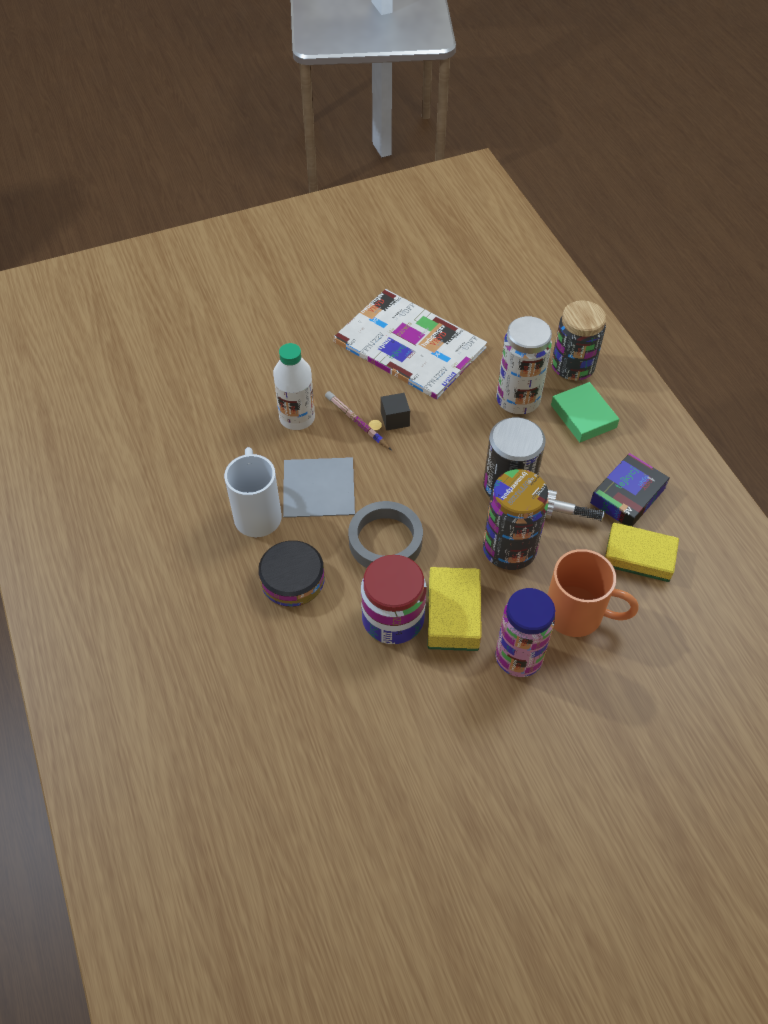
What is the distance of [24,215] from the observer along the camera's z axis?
116.26 inches

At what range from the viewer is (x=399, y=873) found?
3.587 ft

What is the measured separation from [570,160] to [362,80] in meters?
0.79

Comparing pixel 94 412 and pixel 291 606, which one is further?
pixel 94 412

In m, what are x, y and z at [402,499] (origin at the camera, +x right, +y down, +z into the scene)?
(0.026, -0.018, 1.382)

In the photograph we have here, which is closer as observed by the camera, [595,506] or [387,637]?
[387,637]

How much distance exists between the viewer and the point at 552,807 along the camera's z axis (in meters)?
1.14

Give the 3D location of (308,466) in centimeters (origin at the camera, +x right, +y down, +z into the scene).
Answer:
(-10.8, -6.5, 141.2)

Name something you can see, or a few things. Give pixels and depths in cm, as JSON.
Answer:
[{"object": "box", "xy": [629, 490], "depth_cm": 135.7}]

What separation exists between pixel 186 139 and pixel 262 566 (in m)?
2.32

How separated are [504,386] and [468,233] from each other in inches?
15.84

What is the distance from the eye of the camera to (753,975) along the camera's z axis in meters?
1.03

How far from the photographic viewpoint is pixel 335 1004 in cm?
101.9

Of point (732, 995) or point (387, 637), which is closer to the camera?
point (732, 995)

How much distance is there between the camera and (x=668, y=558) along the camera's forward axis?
4.253 feet

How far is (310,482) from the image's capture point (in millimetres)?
1396

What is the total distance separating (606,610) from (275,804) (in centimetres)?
47.3

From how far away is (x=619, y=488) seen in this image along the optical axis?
135.9 centimetres
